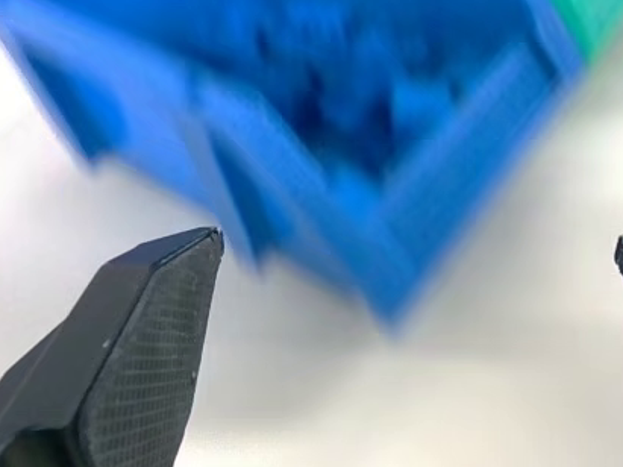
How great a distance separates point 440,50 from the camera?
0.730ft

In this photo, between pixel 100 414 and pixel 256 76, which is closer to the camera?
pixel 100 414

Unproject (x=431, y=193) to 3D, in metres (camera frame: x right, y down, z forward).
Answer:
(0.033, -0.011, 0.161)

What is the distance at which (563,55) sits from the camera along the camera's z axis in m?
0.193

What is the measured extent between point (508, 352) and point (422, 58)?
117mm

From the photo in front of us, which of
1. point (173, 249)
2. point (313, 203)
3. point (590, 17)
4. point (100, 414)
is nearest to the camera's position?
point (100, 414)

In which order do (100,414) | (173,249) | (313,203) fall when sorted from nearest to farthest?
(100,414), (173,249), (313,203)

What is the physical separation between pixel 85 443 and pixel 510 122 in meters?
0.155

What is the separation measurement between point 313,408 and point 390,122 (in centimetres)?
10.3

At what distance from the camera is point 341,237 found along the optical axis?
0.151m

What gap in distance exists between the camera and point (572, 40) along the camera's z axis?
0.196m

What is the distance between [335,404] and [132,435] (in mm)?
106

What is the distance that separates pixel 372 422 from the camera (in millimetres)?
164

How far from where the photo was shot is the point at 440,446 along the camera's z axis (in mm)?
154

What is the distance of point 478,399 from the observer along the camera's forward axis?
0.159 meters

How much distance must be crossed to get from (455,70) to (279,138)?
0.098 meters

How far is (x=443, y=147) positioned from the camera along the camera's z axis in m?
0.165

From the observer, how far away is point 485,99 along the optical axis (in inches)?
6.89

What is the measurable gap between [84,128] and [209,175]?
0.302ft

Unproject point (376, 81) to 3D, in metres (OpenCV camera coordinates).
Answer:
(0.025, -0.058, 0.224)

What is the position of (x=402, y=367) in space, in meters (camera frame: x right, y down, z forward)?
(0.026, 0.039, 0.171)

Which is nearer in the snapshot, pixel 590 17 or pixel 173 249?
pixel 173 249

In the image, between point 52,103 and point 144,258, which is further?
point 52,103
